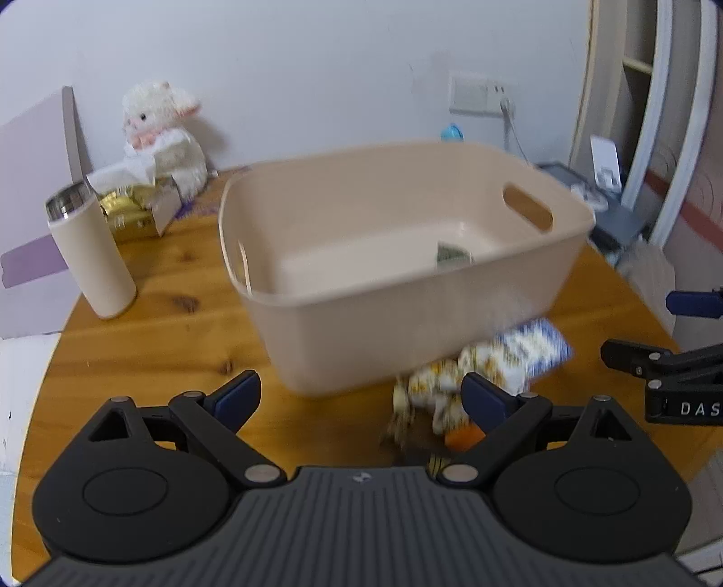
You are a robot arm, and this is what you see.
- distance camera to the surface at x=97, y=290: 28.5cm
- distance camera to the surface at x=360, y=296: 16.9cm
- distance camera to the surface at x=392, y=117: 61.8cm
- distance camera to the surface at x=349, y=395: 25.2cm
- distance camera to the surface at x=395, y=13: 46.5cm
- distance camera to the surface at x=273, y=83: 52.2cm
